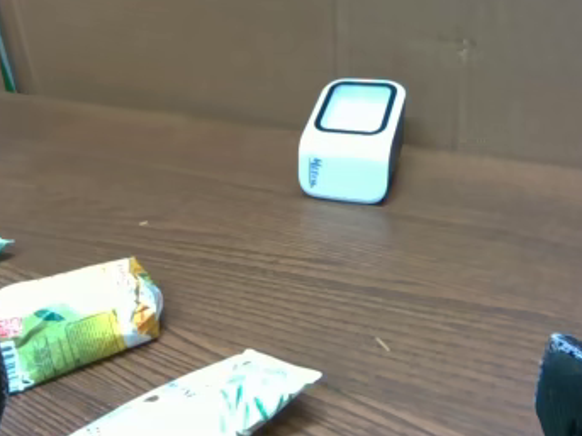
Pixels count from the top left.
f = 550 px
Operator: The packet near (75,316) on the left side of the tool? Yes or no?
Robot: Yes.
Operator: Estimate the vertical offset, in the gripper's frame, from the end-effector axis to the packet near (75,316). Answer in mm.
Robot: Shift 162 millimetres down.
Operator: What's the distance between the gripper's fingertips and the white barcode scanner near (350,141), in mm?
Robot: It measures 438 millimetres.
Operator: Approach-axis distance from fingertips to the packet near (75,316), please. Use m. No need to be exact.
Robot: Looks like 0.20 metres.
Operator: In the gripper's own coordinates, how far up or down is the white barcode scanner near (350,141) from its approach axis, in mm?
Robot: You'd move 128 millimetres down.
